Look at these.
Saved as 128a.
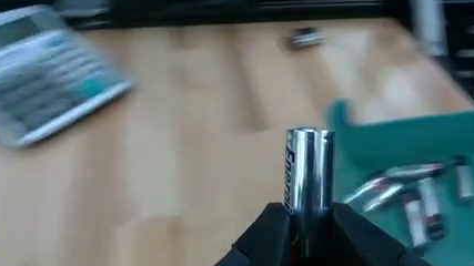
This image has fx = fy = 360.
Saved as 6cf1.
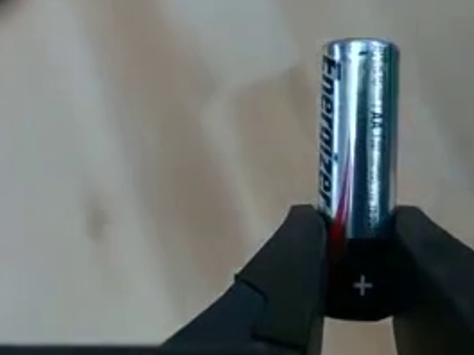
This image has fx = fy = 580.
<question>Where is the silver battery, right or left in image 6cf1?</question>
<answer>Right</answer>
